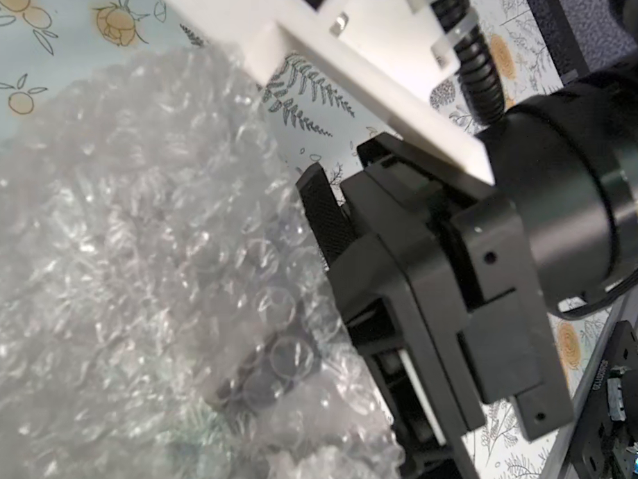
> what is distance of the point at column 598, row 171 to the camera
It's about 13 cm away.
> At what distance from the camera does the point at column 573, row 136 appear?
Its depth is about 13 cm.
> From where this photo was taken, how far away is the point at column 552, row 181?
Estimated at 13 cm.
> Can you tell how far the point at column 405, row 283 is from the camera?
Somewhere near 10 cm.
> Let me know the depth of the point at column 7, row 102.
About 17 cm.
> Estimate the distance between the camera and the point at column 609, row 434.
I'd estimate 38 cm.
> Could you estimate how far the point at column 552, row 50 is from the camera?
About 61 cm.
